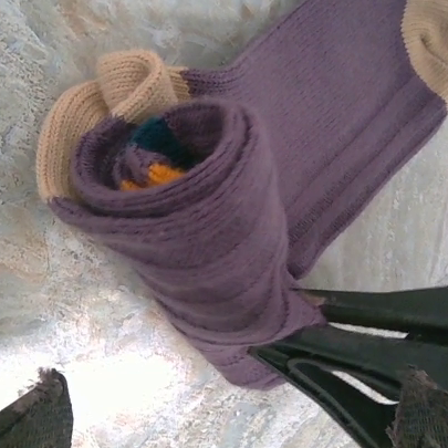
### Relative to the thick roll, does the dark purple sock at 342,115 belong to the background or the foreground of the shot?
the background

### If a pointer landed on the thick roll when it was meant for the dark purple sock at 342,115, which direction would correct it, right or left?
right

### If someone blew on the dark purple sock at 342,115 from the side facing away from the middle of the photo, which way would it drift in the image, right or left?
left

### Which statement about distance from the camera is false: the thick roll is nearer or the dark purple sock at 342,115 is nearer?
the dark purple sock is nearer

